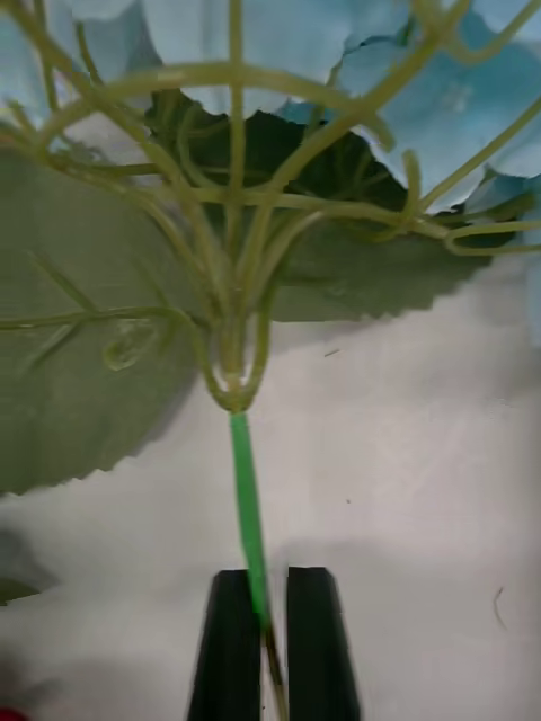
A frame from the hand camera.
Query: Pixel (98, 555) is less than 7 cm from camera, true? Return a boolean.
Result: False
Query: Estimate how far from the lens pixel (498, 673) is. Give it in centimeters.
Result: 12.2 cm
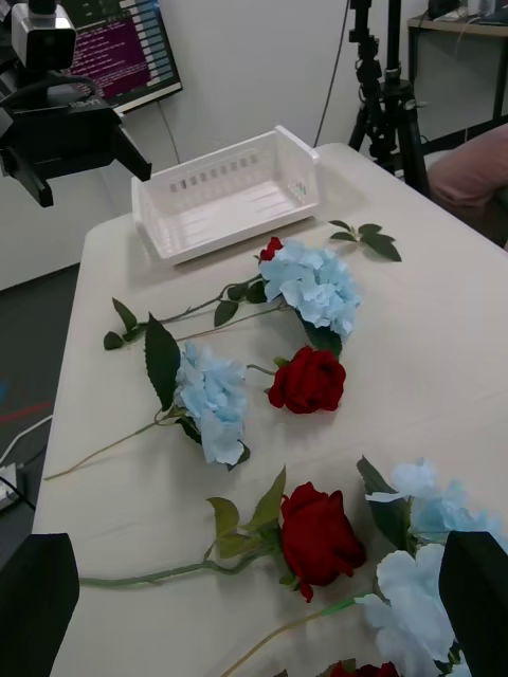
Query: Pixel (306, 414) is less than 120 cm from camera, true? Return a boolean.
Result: True
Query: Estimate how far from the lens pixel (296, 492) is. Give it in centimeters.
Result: 38.8 cm
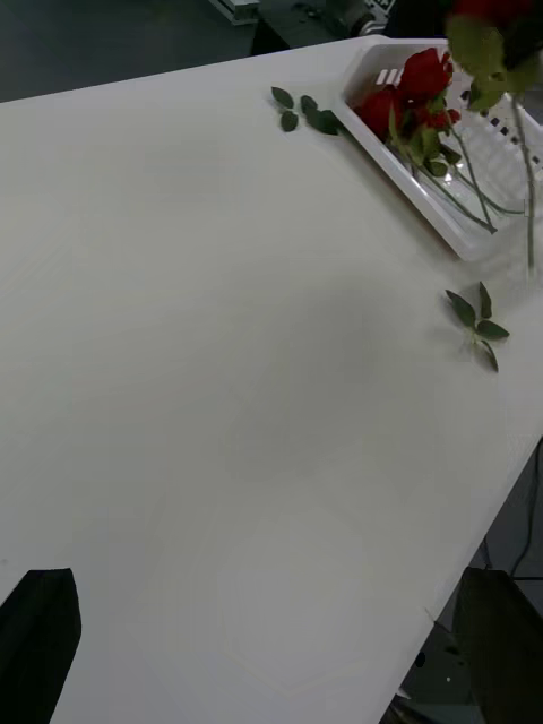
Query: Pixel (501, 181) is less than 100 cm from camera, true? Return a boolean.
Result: True
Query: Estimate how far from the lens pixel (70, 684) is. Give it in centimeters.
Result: 29.6 cm
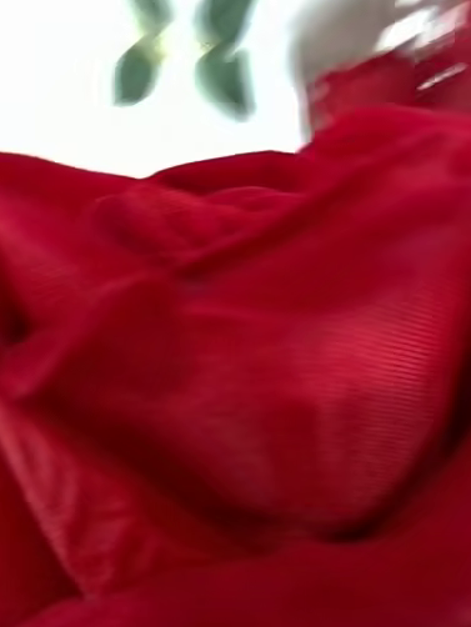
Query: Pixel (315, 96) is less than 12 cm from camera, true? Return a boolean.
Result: False
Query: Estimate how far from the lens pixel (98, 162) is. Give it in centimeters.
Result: 32.6 cm
